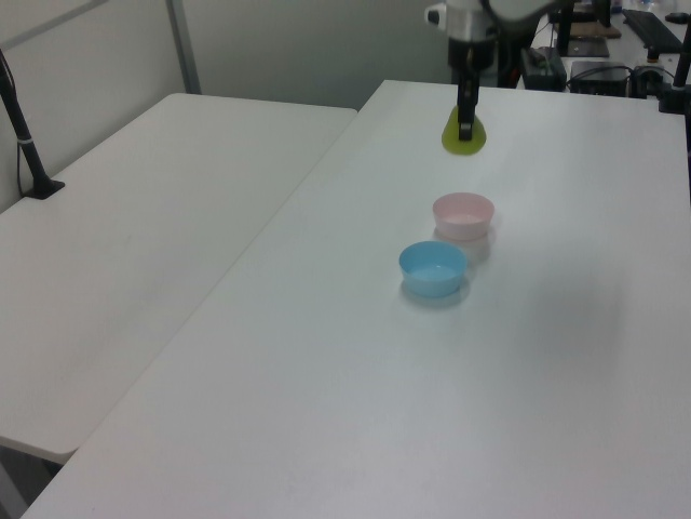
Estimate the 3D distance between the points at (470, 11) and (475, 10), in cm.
0.8
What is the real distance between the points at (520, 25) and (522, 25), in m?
0.001
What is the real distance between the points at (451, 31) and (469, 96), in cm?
10.4
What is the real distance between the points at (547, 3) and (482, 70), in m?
0.204
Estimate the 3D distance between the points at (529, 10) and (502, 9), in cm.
3.5
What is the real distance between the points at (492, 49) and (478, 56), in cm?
2.9
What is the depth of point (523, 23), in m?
0.898
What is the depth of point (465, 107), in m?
1.075
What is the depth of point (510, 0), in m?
0.873
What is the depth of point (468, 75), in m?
1.067
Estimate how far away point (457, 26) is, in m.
1.021
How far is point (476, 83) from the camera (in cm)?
109.3
